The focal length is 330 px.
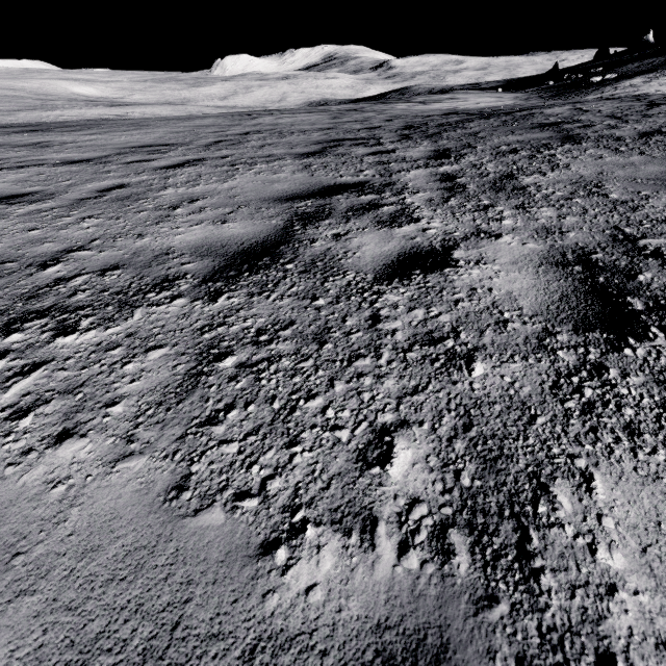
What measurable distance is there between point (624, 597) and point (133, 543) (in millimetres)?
1253

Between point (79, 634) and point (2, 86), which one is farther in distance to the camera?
point (2, 86)

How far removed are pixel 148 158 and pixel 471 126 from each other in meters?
6.78

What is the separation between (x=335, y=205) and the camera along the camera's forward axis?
128 inches

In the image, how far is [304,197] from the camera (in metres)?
3.53

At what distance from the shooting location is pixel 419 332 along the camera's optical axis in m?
1.62

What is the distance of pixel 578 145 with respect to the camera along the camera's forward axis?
4.85 metres

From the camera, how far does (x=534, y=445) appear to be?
111cm

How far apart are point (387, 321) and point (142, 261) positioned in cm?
185

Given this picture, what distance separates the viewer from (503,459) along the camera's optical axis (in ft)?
3.54

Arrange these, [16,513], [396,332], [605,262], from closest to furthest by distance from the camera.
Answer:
[16,513] → [396,332] → [605,262]

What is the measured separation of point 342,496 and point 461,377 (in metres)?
0.70

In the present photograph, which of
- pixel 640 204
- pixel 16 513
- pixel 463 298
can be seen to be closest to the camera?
pixel 16 513

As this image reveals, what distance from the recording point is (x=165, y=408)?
130 cm

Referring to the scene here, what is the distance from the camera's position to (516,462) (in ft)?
3.51

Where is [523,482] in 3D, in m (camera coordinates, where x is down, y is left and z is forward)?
(0.46, -0.58, 1.02)

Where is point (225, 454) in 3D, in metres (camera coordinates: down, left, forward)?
(0.41, 0.37, 1.13)

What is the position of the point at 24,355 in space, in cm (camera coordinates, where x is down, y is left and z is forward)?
(11, 148, 160)

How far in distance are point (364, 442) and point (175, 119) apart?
1519 centimetres

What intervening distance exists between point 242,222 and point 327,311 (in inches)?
65.6

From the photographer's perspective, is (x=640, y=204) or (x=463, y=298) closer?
(x=463, y=298)

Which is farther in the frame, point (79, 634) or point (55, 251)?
point (55, 251)

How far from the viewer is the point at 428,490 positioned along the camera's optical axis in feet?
3.31
